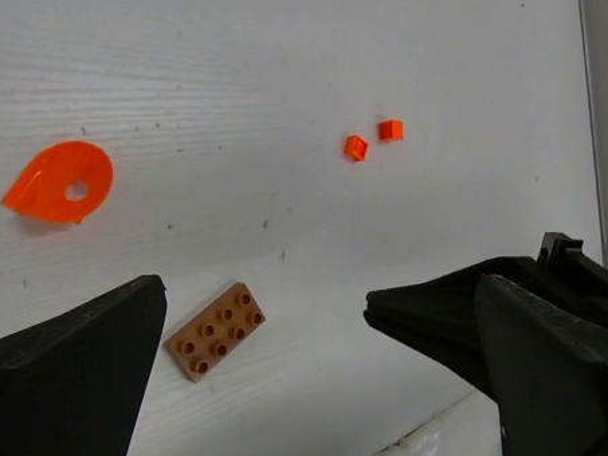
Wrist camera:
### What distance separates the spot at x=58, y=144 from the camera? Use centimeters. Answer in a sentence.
The range from the camera to the spot at x=58, y=144 is 28.9 centimeters.

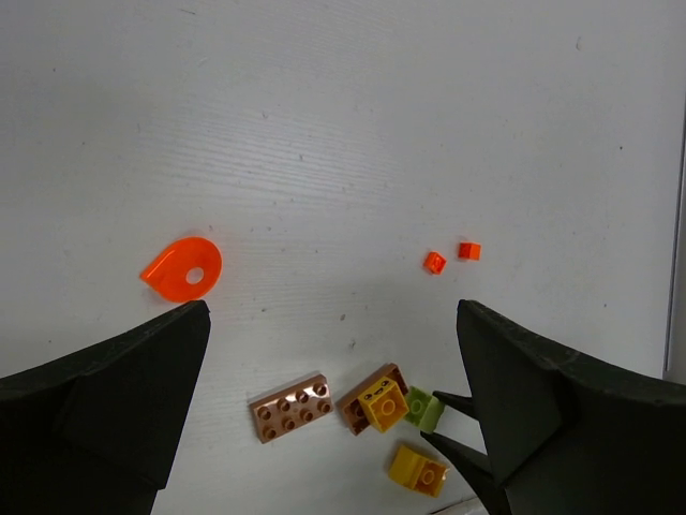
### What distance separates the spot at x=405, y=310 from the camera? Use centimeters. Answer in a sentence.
The range from the camera to the spot at x=405, y=310 is 39.0 centimeters.

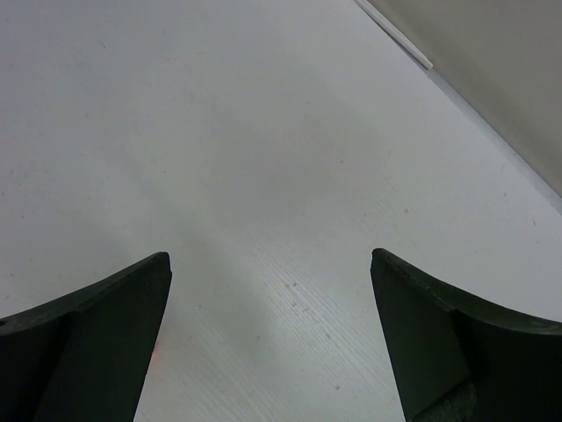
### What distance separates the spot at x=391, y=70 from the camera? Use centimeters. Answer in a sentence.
The range from the camera to the spot at x=391, y=70 is 41.0 centimeters.

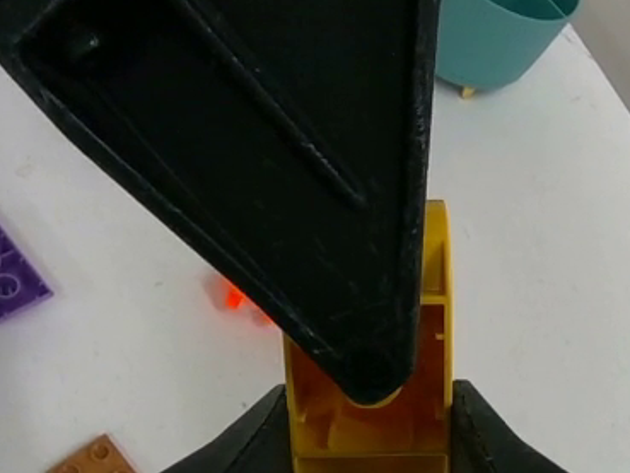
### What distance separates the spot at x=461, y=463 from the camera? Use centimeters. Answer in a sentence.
The range from the camera to the spot at x=461, y=463 is 10.6 centimeters.

